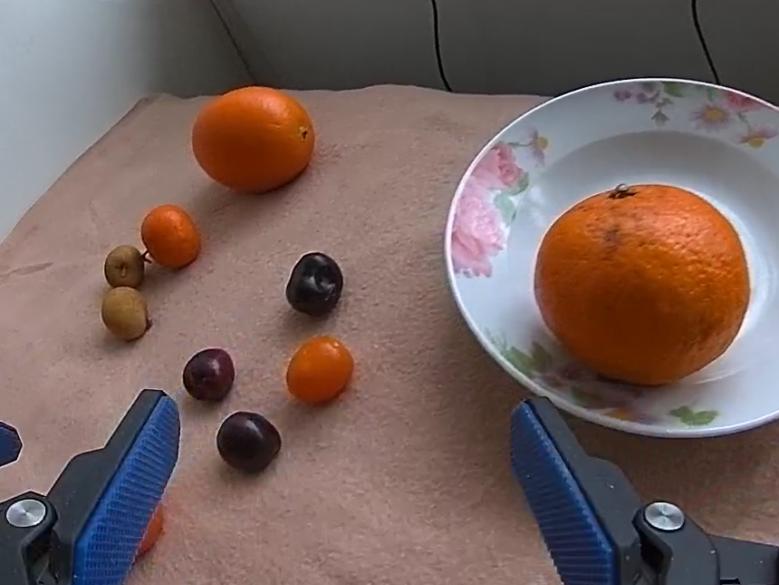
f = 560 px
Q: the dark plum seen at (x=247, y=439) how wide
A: 1.0 in
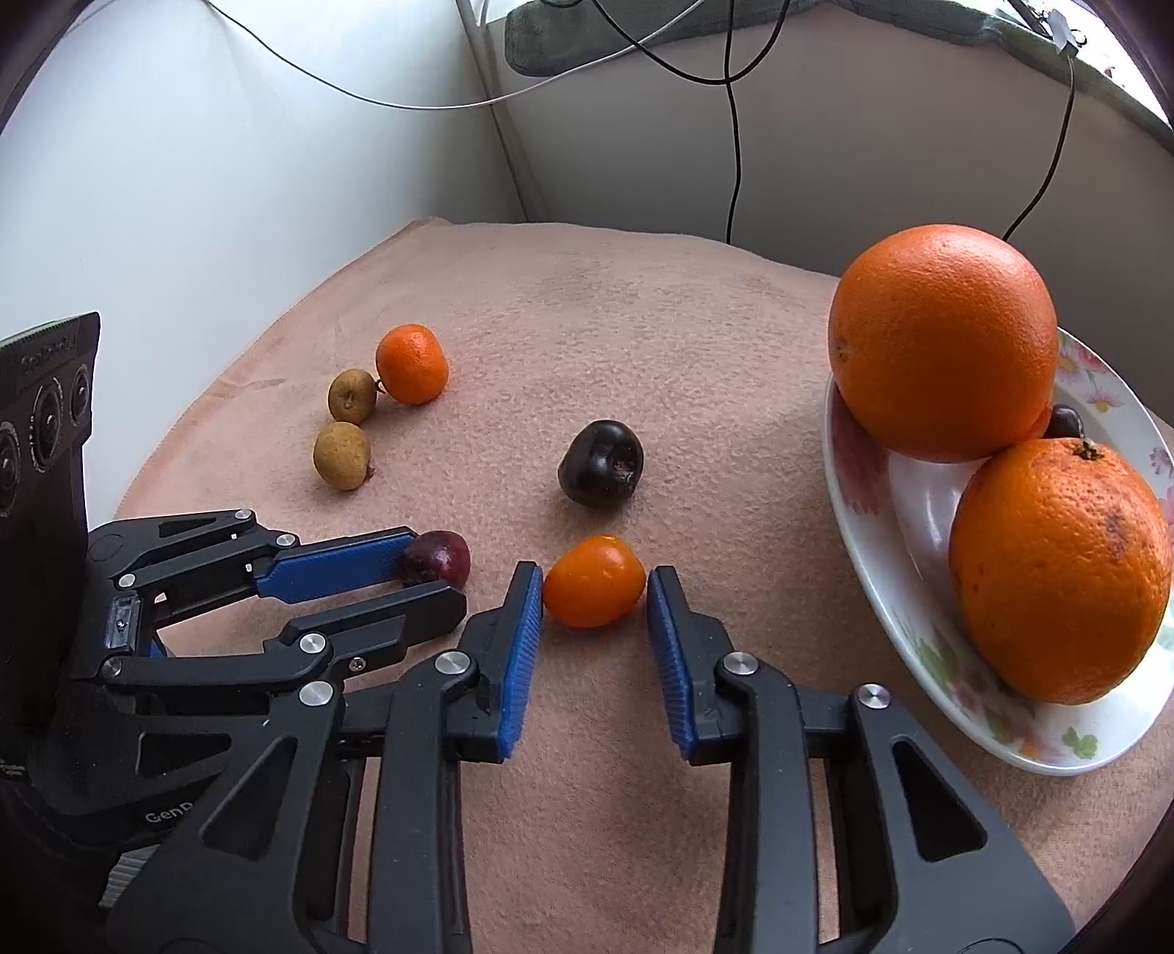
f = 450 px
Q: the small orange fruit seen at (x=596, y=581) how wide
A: 1.1 in
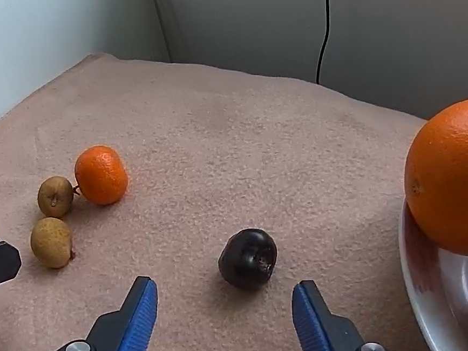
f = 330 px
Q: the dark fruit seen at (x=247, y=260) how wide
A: 1.0 in
